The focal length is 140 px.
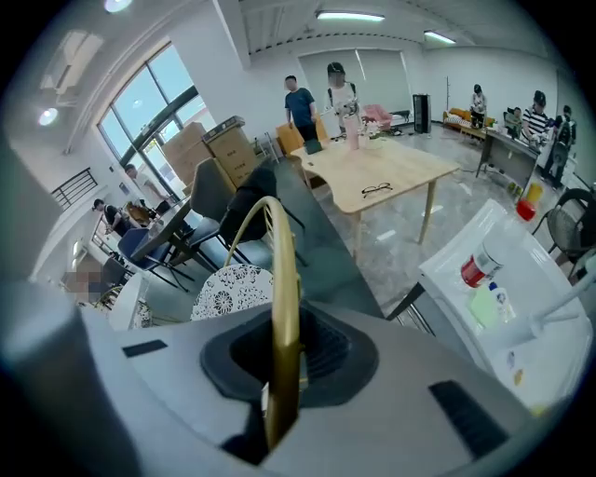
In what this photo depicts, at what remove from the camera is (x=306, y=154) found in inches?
49.74

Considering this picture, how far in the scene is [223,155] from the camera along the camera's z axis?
2.312 meters

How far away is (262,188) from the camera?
1.716ft

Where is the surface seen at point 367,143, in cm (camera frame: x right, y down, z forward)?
(56.8, -76.3, 94.3)

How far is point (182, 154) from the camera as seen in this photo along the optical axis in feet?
6.732

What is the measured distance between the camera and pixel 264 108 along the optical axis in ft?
9.442

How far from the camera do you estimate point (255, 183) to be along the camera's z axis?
52.5 cm

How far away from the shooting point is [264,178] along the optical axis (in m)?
0.548

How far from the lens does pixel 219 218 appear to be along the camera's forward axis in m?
0.832

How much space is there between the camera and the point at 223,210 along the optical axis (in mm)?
842
